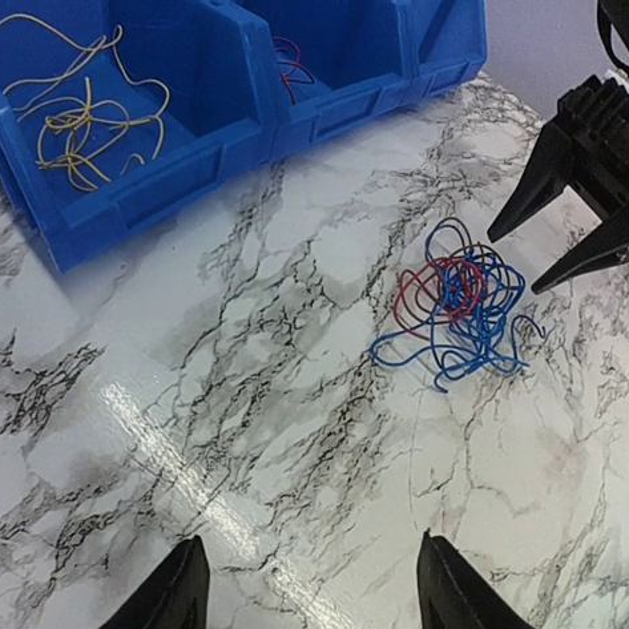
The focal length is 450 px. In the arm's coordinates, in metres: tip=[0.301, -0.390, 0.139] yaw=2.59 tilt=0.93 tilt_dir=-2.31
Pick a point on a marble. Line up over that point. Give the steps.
Marble: at (157, 395)
Where the gripper would land: (252, 551)
Error right in the picture ≈ -0.054 m
Error up in the picture ≈ 0.078 m
Picture right, in the arm's axes = (cos(yaw), sin(yaw)) = (cos(2.59), sin(2.59)) = (-0.852, 0.524)
Picture up, in the arm's axes = (-sin(yaw), cos(yaw)) = (-0.524, -0.852)
Move = error right × picture right + error up × picture up = -0.054 × (-0.852, 0.524) + 0.078 × (-0.524, -0.852) = (0.005, -0.095) m
New position = tip + move = (0.301, -0.390) + (0.005, -0.095) = (0.306, -0.485) m
Length of the move = √(0.005² + (-0.095)²) = 0.095 m
Lined up to begin with (within 0.02 m)? 0.095 ≥ 0.02, so no
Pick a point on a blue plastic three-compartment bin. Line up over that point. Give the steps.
Blue plastic three-compartment bin: at (378, 56)
Where the gripper would land: (252, 551)
Error right in the picture ≈ 0.076 m
Error up in the picture ≈ 0.354 m
Picture right, in the arm's axes = (cos(yaw), sin(yaw)) = (cos(2.59), sin(2.59)) = (-0.852, 0.524)
Picture up, in the arm's axes = (-sin(yaw), cos(yaw)) = (-0.524, -0.852)
Move = error right × picture right + error up × picture up = 0.076 × (-0.852, 0.524) + 0.354 × (-0.524, -0.852) = (-0.250, -0.262) m
New position = tip + move = (0.301, -0.390) + (-0.250, -0.262) = (0.051, -0.652) m
Length of the move = √((-0.250)² + (-0.262)²) = 0.362 m
Lined up to begin with (within 0.02 m)? 0.362 ≥ 0.02, so no
